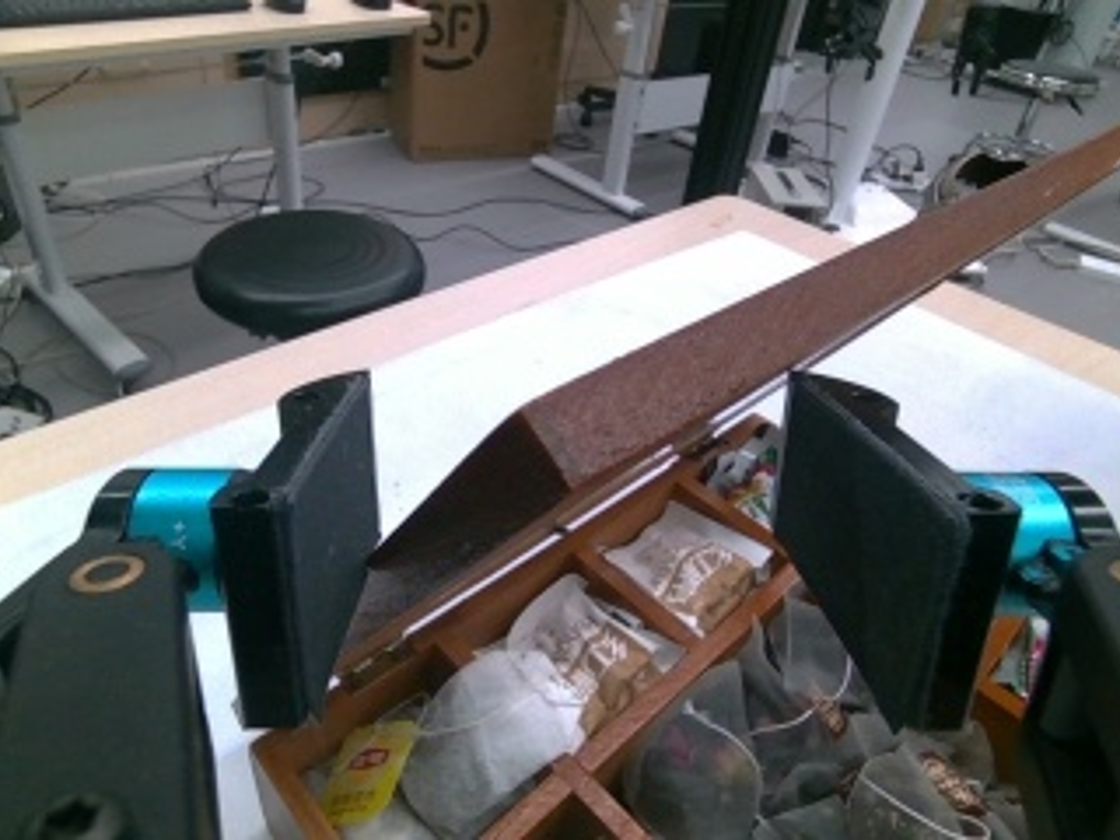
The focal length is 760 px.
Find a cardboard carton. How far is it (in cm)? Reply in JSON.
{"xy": [477, 68], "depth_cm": 240.9}
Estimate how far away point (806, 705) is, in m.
0.24
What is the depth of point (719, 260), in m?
0.61
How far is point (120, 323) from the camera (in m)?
1.65
